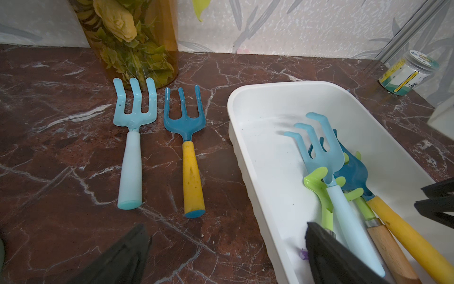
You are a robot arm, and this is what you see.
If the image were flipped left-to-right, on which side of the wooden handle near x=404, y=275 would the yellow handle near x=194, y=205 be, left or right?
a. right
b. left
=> a
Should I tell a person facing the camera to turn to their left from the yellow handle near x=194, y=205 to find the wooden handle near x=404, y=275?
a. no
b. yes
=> b
